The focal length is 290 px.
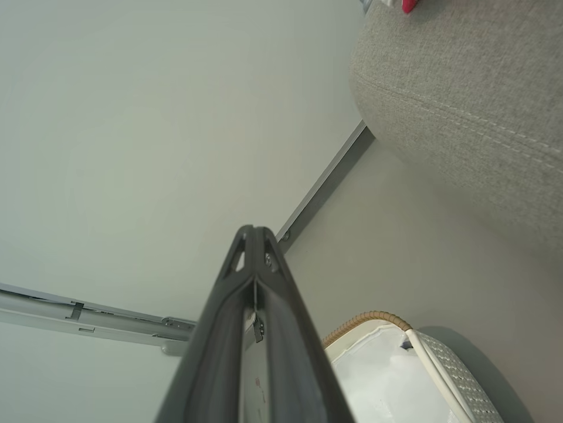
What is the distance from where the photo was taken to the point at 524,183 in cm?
18.1

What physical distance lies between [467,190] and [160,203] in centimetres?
60.1

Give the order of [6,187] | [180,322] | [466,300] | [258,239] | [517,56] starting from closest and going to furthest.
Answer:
[258,239], [517,56], [466,300], [6,187], [180,322]

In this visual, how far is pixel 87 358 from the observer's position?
0.614 m

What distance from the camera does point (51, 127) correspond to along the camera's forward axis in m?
0.498

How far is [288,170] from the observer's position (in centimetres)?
70.8

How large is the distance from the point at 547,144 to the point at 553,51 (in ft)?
0.154

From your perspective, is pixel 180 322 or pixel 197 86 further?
pixel 180 322

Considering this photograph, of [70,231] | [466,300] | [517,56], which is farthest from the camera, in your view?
[70,231]

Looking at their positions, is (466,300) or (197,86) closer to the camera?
(466,300)

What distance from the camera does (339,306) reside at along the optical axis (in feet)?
2.148

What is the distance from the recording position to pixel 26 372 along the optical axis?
520mm

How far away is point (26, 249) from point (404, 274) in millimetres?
843

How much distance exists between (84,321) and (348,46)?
906mm

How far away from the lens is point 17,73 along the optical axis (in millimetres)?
435

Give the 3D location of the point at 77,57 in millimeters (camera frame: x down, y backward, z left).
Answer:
(-273, -455, 359)

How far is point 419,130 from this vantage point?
10.21 inches

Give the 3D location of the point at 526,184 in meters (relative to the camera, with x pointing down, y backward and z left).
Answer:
(-0.016, -0.179, -0.142)

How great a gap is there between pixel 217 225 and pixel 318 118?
36.0cm

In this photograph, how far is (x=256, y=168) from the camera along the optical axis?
680 millimetres

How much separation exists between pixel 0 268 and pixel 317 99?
2.833 ft

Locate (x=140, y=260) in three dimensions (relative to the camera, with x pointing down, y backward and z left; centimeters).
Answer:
(13.2, -72.9, 37.6)

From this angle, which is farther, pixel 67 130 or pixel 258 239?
pixel 67 130
